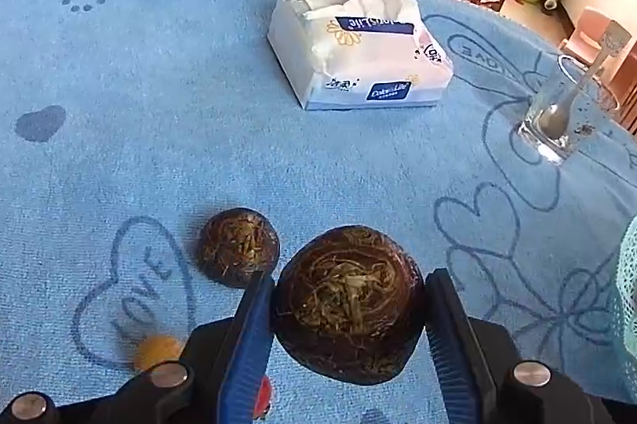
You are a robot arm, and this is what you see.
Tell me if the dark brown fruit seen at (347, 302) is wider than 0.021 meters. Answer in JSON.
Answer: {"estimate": true}
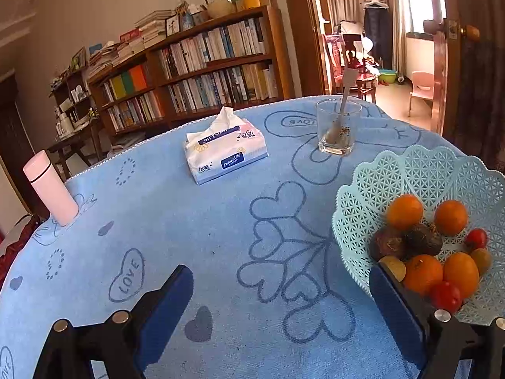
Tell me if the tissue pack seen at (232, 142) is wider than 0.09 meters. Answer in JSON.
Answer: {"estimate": true}
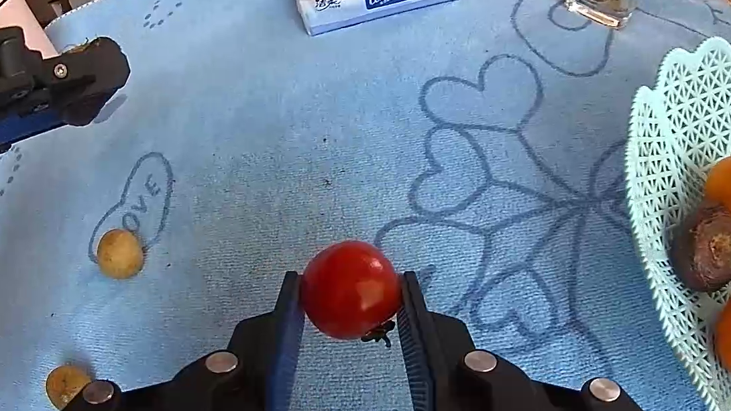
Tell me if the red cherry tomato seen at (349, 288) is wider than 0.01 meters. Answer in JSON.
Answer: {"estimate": true}
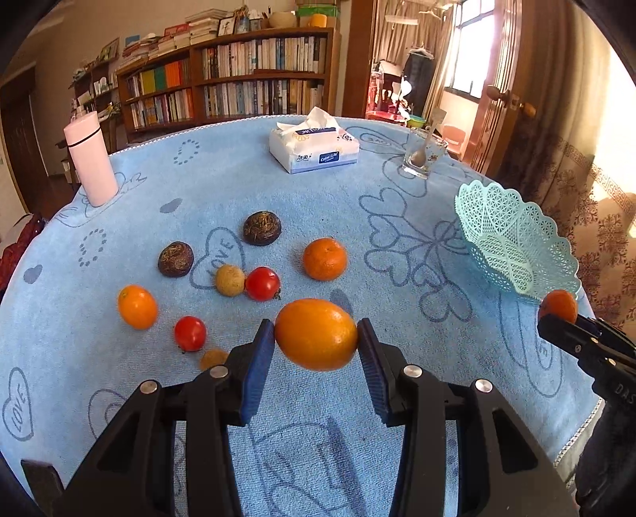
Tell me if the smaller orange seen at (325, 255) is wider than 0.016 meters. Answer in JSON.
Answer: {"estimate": true}
